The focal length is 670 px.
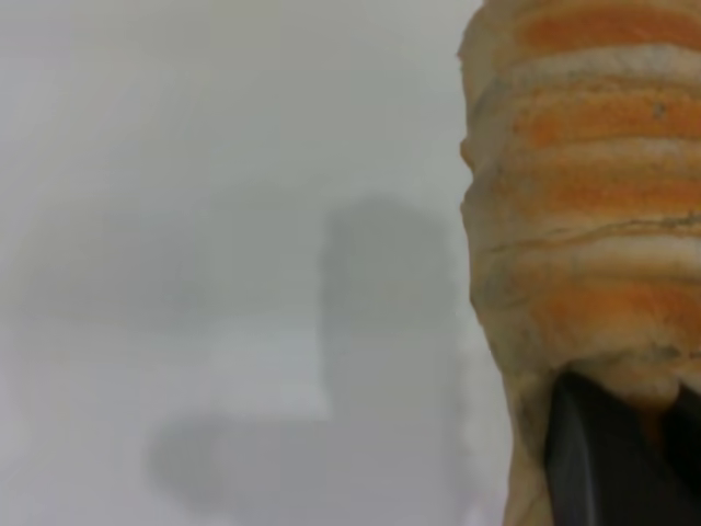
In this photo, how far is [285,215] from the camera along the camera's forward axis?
0.28 metres

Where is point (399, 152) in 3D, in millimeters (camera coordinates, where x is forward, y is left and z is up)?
(297, -18, 52)

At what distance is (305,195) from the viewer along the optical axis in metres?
0.28

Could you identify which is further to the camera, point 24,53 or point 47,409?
point 24,53

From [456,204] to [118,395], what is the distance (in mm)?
160

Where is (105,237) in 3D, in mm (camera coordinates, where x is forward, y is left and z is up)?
(266, 99, 13)

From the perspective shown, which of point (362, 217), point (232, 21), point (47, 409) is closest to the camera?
point (47, 409)

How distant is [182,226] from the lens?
0.27 m

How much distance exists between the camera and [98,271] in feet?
0.85

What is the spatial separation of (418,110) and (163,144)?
0.381ft

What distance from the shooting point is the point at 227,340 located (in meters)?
0.26

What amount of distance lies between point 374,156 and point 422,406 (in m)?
0.11

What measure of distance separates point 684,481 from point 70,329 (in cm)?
21.6

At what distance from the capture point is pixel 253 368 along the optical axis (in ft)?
0.83

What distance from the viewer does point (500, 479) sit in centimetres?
25.0

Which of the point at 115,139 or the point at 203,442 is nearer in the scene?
the point at 203,442

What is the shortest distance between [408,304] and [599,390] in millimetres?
157

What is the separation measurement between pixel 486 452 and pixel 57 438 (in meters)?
0.15

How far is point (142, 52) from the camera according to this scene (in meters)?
0.31

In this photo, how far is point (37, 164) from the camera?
0.27 metres

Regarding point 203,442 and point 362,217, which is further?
point 362,217

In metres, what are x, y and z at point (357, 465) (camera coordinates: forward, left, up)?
(0.245, 0.000, -0.071)

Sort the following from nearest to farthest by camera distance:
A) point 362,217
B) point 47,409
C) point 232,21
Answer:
point 47,409
point 362,217
point 232,21
